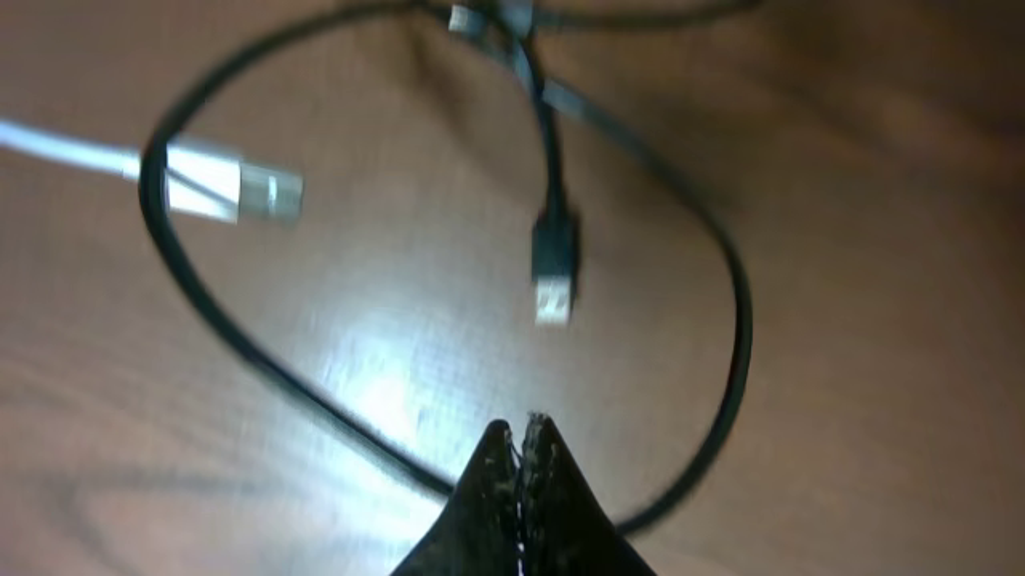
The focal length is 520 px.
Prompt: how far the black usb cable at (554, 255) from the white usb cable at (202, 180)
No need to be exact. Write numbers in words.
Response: One hundred thirty-one millimetres.

